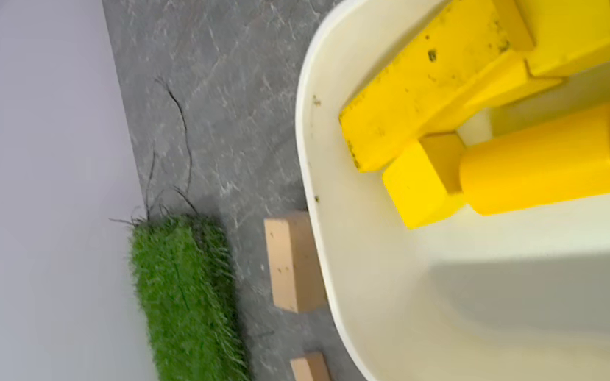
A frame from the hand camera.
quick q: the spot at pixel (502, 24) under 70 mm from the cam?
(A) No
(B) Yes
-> A
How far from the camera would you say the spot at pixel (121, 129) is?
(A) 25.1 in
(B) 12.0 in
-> A
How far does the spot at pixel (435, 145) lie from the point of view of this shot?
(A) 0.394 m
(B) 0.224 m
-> B
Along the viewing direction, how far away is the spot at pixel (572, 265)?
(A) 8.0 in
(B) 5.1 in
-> A
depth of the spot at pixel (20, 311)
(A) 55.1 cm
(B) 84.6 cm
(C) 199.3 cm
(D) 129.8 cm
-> A
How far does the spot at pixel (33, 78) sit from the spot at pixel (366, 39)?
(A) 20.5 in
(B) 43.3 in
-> A
